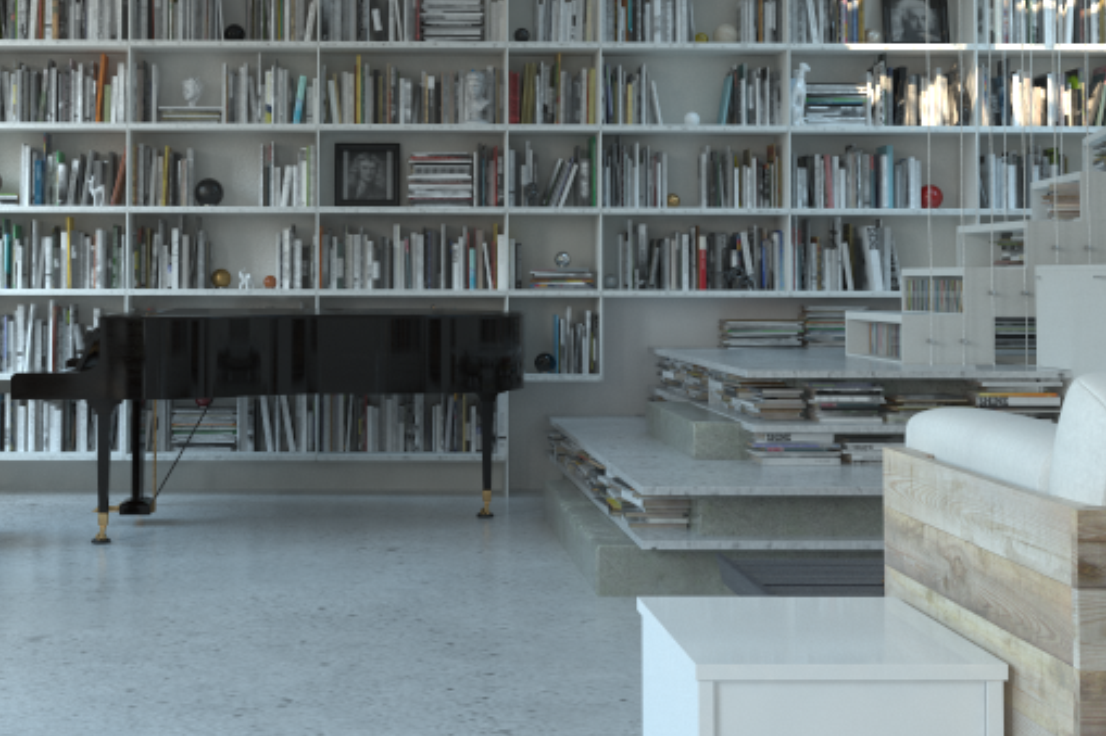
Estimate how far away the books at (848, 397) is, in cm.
663.3
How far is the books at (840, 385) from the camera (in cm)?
667.3
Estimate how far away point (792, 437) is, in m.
6.507
